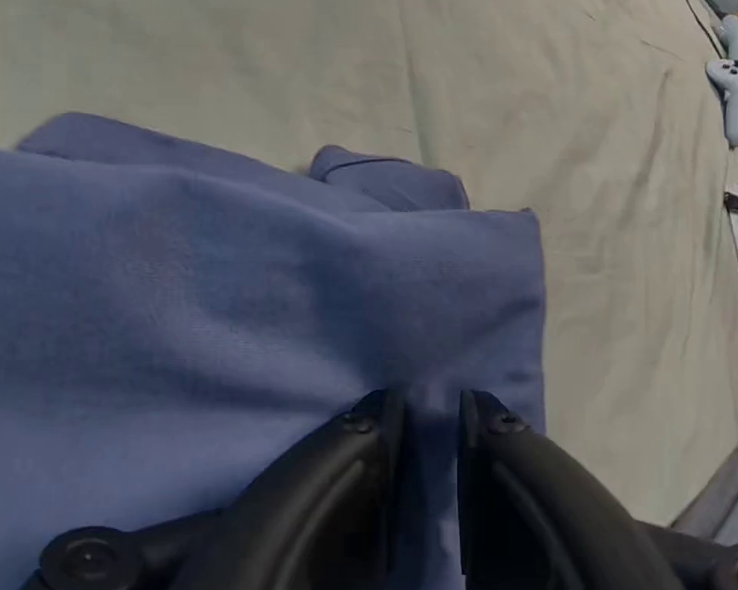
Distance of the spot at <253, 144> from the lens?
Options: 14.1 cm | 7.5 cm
14.1 cm
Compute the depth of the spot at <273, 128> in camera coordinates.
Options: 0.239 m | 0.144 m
0.144 m
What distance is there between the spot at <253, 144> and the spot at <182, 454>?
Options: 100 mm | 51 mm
100 mm
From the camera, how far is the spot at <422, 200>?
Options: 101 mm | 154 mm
154 mm
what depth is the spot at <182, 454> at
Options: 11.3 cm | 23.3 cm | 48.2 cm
11.3 cm
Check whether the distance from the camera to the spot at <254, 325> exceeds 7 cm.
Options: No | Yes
Yes
